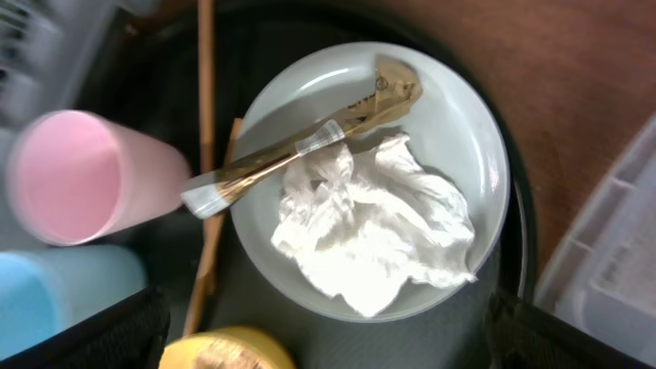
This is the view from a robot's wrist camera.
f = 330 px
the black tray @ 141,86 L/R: left
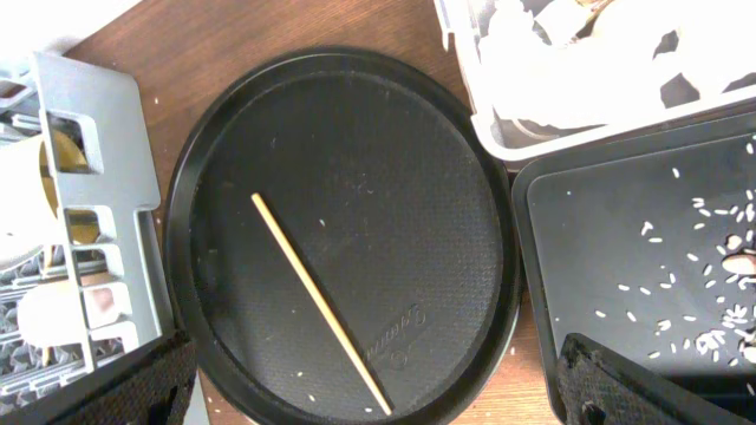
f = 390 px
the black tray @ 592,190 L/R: right
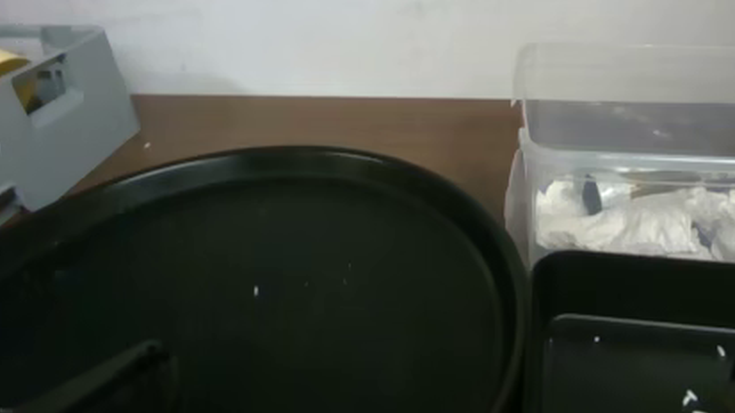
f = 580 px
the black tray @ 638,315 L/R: right
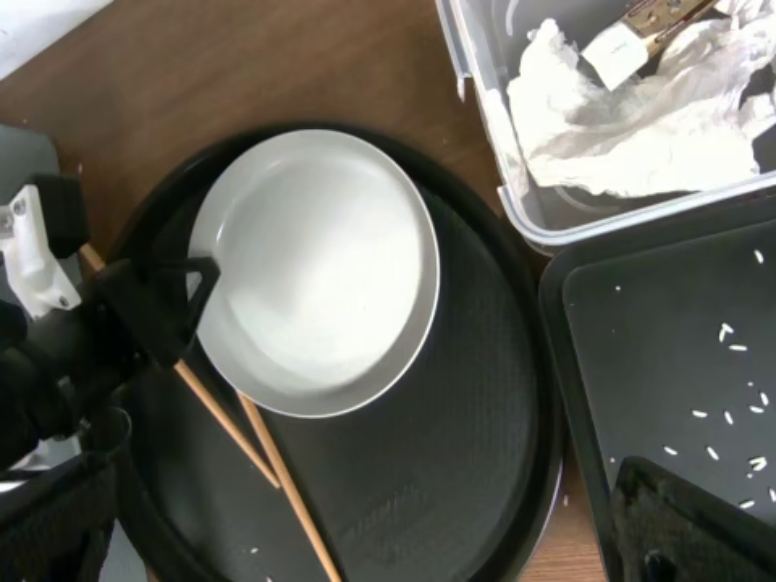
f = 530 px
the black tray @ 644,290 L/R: right
